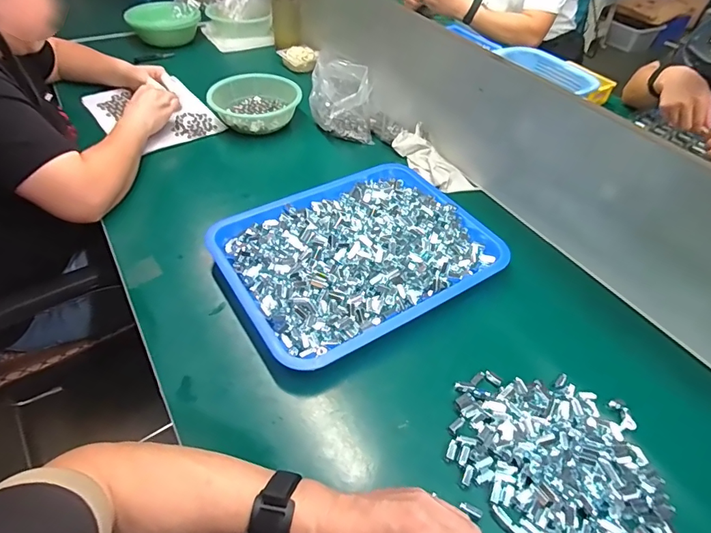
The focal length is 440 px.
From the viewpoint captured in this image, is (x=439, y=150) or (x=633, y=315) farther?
(x=439, y=150)

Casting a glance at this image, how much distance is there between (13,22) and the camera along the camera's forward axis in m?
0.725

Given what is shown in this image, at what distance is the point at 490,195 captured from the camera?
80.8 centimetres

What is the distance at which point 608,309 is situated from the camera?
65.7cm

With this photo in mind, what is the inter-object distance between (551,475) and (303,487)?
0.842 ft

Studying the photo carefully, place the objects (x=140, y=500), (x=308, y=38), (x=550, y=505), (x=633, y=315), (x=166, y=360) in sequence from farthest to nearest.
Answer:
(x=308, y=38) → (x=633, y=315) → (x=166, y=360) → (x=550, y=505) → (x=140, y=500)

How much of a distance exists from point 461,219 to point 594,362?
0.283 meters

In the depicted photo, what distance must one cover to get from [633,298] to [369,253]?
0.387m

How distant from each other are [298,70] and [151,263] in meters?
0.689

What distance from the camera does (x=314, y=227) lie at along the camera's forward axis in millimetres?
648

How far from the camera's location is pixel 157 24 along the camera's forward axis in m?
1.185

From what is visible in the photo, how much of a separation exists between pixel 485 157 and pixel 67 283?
0.766 metres

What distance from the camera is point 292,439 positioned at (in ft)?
1.614

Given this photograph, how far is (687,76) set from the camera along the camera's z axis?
839 millimetres

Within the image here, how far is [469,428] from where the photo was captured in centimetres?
49.9

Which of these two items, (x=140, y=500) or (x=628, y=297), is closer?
(x=140, y=500)

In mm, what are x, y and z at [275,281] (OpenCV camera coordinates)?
(-108, 20, 597)

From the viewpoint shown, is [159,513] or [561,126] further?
[561,126]

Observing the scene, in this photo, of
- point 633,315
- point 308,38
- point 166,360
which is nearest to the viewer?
point 166,360

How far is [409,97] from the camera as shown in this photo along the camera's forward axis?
0.893m

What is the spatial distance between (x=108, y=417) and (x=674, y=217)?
3.877 feet

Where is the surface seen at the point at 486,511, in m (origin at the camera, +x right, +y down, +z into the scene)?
(0.132, 0.247, 0.446)

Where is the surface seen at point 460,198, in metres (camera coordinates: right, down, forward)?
(0.189, -0.123, 0.794)
